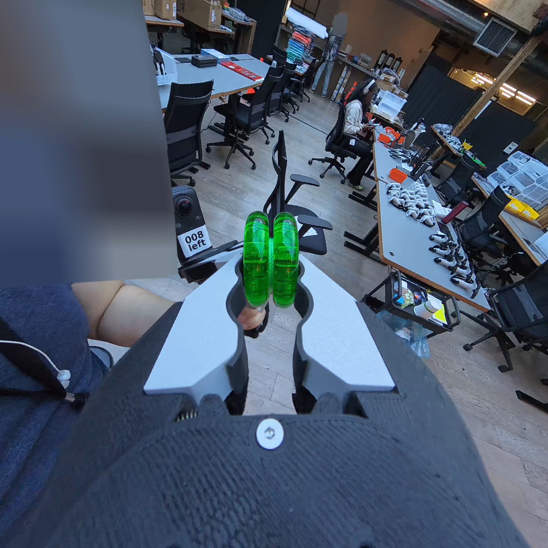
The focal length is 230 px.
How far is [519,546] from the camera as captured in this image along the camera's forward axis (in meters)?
0.04

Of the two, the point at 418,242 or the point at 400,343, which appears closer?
the point at 400,343

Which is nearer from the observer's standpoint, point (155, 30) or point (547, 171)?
point (547, 171)

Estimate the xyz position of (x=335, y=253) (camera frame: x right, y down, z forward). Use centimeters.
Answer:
(67.6, -22.4, 252.8)

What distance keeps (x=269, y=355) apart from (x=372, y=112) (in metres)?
5.38

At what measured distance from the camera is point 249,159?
10.572ft

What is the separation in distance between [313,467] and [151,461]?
32 mm

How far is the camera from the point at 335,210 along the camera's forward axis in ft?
10.29

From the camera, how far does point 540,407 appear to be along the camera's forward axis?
2.07 m

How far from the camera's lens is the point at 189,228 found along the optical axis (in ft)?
0.91

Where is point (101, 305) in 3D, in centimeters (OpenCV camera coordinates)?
(-27.8, 5.1, 37.0)

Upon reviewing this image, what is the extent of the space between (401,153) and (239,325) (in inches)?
138.63

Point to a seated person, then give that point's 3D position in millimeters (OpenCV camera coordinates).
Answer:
(356,124), at (1114, -2024, 3120)

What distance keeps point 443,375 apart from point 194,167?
3219 millimetres

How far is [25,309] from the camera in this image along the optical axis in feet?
0.75

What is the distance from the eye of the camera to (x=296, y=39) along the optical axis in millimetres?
4973

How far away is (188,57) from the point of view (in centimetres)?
240.7

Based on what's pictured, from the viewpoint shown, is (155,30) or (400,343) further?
(155,30)

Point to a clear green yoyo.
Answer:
(270, 264)
